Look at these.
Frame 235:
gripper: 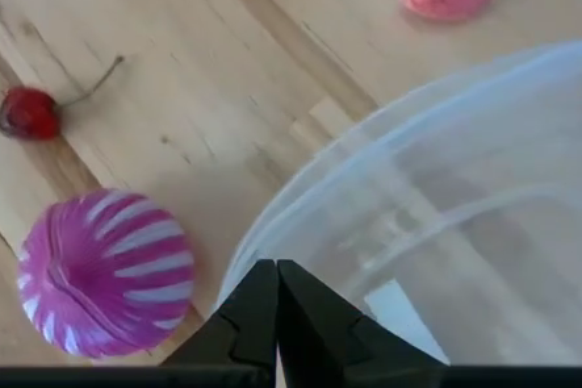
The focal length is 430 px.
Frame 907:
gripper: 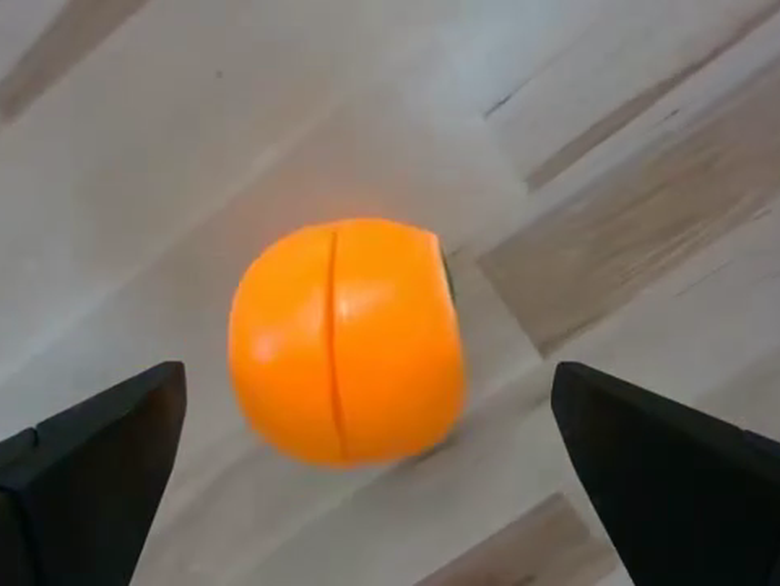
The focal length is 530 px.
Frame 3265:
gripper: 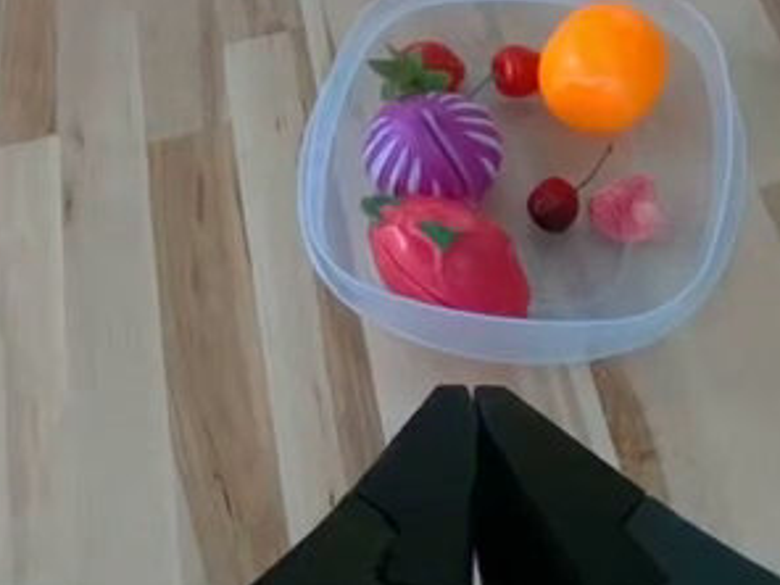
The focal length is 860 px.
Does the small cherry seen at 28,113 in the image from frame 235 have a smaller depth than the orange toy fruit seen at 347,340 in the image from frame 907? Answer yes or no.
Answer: no
